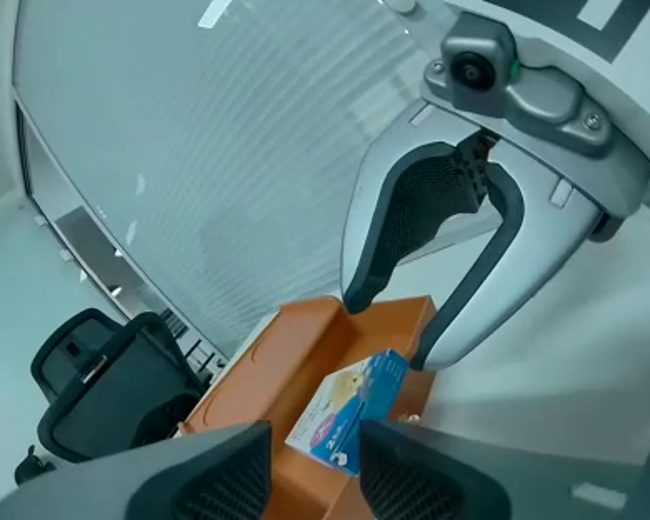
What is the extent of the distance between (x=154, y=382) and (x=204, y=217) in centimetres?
57.0

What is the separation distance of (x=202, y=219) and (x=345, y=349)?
1.674ft

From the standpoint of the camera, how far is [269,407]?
0.756 feet

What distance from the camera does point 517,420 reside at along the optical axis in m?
0.149

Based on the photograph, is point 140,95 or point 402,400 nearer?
point 402,400

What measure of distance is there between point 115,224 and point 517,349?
1125 millimetres

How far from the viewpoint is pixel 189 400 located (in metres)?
0.758

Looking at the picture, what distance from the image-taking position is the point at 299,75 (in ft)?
1.244

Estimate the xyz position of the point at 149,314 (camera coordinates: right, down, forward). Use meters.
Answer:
(-0.562, 0.157, 0.685)

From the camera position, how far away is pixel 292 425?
0.240m

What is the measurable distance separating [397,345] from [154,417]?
2.784 feet

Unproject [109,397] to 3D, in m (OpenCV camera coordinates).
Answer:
(-0.628, 0.375, 0.512)

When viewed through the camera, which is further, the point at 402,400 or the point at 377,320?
the point at 377,320

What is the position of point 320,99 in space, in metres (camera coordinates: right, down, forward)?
(-0.004, -0.265, 0.391)

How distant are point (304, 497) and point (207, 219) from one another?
617 mm

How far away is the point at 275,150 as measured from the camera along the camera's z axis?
0.464 meters

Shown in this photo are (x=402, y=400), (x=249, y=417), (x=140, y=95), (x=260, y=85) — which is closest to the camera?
(x=402, y=400)

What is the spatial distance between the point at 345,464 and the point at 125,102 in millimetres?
822

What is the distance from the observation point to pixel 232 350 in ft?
3.062

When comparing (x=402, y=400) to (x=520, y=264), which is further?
(x=402, y=400)

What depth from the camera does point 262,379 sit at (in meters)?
0.279

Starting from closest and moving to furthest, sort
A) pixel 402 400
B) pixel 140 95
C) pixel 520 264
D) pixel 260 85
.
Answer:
pixel 520 264
pixel 402 400
pixel 260 85
pixel 140 95

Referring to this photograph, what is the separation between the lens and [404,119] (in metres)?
0.118
